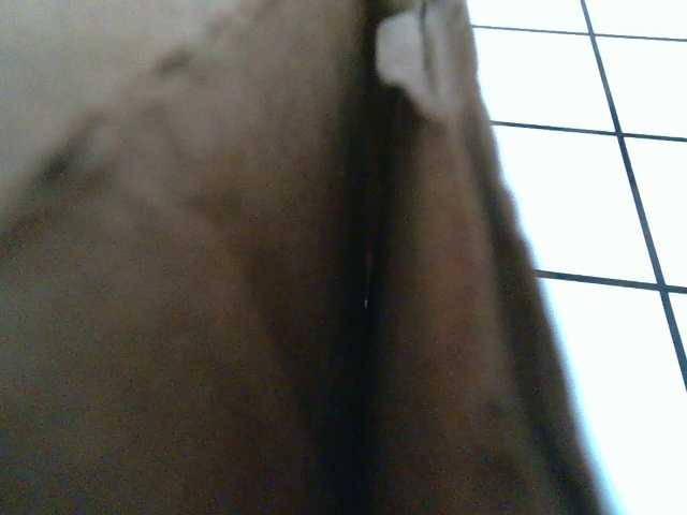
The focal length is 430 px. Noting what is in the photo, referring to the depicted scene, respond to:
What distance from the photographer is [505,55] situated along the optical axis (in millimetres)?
280

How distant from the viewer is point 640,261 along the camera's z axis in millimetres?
197

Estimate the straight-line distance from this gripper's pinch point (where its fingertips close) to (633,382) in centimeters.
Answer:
13.7

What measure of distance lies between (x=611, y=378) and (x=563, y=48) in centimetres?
22.6

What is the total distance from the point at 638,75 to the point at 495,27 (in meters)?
0.098

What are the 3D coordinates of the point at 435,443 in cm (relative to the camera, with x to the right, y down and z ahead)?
(1.5, 3.0, 7.0)

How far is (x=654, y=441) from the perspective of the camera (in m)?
0.156

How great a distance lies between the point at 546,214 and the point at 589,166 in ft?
0.148

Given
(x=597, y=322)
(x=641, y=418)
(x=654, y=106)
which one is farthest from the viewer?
(x=654, y=106)

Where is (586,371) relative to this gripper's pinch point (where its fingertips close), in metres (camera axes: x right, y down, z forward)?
(0.096, 0.010, 0.077)

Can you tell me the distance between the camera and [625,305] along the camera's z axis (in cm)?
18.5

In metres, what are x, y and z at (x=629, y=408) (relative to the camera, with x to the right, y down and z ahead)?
(0.111, 0.057, 0.163)

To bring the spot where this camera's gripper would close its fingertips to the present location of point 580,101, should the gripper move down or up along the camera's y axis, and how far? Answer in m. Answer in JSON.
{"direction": "up", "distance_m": 0.132}

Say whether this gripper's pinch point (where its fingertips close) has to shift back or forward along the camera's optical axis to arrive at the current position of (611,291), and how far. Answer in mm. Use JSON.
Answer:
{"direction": "forward", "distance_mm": 96}

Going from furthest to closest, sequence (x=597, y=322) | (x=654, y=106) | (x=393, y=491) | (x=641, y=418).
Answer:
(x=654, y=106), (x=597, y=322), (x=641, y=418), (x=393, y=491)

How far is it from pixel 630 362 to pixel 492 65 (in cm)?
19.9

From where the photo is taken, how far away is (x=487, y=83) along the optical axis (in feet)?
0.871

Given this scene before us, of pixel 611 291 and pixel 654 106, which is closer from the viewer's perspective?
pixel 611 291

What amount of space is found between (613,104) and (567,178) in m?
0.074

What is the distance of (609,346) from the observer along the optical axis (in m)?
0.176

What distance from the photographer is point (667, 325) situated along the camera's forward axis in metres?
0.180

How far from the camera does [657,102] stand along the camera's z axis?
254 mm

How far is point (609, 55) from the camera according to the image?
0.915ft

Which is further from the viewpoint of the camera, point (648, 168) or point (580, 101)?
point (580, 101)

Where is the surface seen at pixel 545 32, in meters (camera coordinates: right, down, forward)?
(0.141, -0.160, 0.293)

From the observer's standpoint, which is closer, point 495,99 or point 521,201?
point 521,201

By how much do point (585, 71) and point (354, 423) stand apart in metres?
0.291
